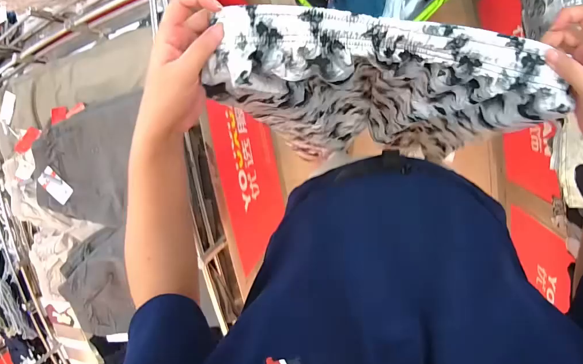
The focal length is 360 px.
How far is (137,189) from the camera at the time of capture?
1.064 ft

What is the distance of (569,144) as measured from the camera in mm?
573

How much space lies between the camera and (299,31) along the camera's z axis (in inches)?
11.24

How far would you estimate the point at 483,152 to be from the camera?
138.1cm

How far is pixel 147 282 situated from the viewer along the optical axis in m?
0.354

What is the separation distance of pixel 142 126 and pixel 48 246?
0.815 metres

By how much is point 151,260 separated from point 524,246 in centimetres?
136.1

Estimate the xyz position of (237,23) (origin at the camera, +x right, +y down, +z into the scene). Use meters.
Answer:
(-0.047, -0.136, 0.282)

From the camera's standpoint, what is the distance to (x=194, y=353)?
0.831ft

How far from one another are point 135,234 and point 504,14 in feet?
3.961

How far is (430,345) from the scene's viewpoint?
0.671 feet

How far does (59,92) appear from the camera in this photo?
0.770 metres

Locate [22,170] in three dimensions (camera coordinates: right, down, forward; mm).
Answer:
(-778, -23, 807)

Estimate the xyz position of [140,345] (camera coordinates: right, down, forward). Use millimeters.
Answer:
(-138, 149, 277)

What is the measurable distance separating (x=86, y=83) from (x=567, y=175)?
115.6 centimetres

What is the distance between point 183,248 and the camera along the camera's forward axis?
368 millimetres
